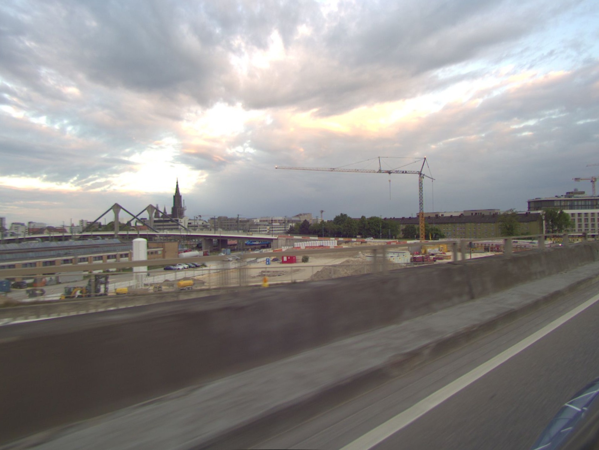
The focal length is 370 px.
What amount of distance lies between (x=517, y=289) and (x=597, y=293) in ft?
6.68

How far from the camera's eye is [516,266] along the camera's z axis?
7.93 metres

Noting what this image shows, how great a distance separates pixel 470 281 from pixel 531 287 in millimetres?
2130

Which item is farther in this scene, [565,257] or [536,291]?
[565,257]

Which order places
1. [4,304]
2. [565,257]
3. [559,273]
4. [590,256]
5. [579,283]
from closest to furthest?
[579,283] < [559,273] < [565,257] < [590,256] < [4,304]

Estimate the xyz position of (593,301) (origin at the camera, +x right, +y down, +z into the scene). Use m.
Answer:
(5.53, 1.38, 7.39)

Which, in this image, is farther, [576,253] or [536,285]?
[576,253]

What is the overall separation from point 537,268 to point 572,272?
186 cm

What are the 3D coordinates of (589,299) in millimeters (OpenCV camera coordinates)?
(5515, 1362, 7462)

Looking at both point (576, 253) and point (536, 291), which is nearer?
point (536, 291)

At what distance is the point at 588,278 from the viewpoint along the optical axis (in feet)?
30.4

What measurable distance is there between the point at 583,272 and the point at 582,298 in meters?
3.05

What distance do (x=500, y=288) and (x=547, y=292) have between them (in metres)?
0.93

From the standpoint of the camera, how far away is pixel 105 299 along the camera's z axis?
182ft

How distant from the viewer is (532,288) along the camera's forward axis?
25.2ft

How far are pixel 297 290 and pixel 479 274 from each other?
1413cm

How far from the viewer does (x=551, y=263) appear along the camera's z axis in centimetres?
960

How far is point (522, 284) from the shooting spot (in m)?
7.94

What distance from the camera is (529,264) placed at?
28.0ft

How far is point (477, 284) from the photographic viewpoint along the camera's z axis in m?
6.61

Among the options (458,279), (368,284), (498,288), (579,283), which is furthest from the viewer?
(368,284)

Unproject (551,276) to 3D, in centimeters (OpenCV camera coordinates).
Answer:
(589, 115, 913)

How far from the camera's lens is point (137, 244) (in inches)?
2514
